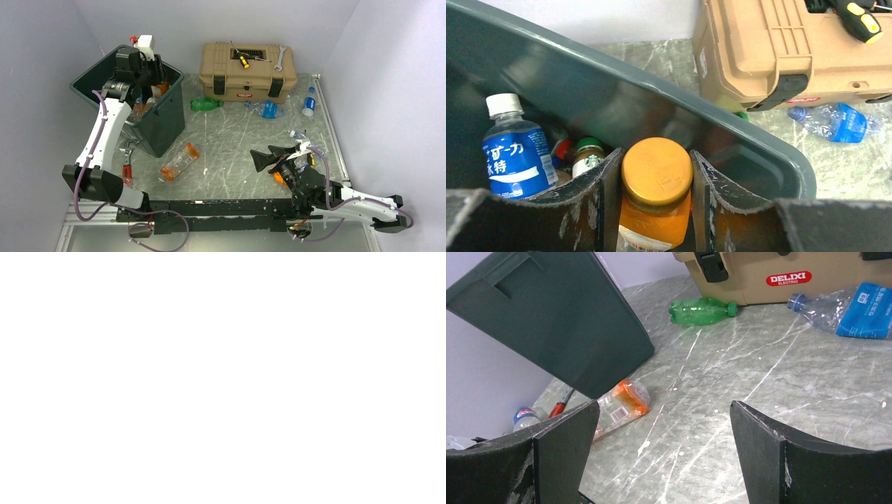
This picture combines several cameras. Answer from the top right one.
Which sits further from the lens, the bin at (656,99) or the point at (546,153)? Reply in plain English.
It's the point at (546,153).

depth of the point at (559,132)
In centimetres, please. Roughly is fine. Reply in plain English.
Maybe 39 cm.

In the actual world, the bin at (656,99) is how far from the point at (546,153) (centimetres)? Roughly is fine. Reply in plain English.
Close to 18 cm.

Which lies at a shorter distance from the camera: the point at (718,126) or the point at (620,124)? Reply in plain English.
Looks like the point at (718,126).

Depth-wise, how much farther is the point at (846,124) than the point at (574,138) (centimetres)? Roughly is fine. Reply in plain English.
It's 10 cm farther away.

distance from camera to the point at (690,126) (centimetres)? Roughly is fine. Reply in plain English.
16 cm, roughly.

